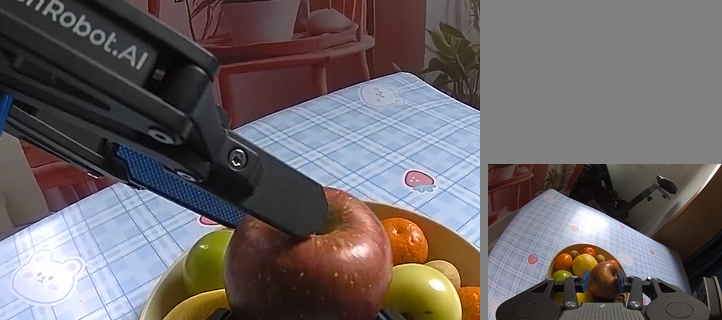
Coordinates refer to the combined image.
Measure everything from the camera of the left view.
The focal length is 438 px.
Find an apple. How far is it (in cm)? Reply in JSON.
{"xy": [306, 286], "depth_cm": 11.8}
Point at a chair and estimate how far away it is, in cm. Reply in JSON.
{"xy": [287, 51], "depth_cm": 77.2}
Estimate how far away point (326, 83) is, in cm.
82.9
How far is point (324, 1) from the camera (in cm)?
73.2
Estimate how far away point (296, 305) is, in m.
0.118
